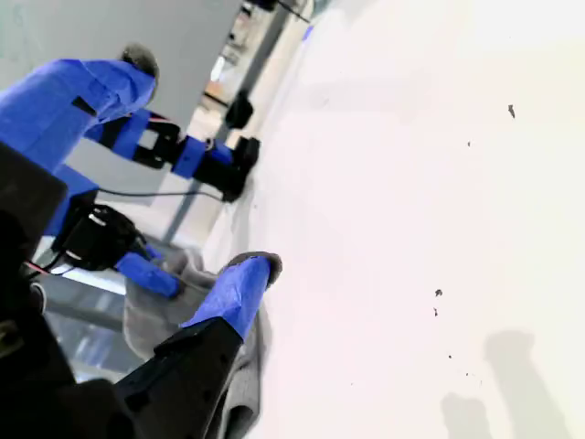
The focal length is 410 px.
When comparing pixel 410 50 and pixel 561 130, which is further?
pixel 410 50

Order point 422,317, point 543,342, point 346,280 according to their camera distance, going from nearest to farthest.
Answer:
point 543,342
point 422,317
point 346,280

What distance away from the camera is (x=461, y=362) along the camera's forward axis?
0.16 m

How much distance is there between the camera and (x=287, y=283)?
0.34 metres

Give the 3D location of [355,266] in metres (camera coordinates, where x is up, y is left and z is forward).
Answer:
(-0.029, -0.036, 0.248)

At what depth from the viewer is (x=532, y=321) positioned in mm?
137

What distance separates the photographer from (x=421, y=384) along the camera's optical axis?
169 mm

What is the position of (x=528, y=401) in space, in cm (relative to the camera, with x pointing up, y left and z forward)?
(-5.7, -7.3, 13.0)

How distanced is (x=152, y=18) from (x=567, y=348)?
2.445 feet

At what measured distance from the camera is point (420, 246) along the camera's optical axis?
0.20 m

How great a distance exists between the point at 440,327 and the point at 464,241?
0.04 metres

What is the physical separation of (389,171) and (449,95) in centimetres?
5.3

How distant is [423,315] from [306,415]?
3.99 inches

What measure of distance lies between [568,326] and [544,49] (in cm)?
10.9

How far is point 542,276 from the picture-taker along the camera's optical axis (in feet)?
0.45

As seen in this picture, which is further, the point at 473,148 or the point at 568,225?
the point at 473,148

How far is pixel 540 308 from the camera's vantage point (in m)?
0.14

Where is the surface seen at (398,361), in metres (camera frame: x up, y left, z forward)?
(-0.064, -0.046, 0.186)

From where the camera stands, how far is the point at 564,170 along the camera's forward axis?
0.463 feet

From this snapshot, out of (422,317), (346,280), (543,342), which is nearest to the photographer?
(543,342)

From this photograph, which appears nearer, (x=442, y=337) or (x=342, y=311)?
(x=442, y=337)

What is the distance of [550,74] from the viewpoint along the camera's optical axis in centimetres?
15.9

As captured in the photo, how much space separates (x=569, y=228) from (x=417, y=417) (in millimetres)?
92
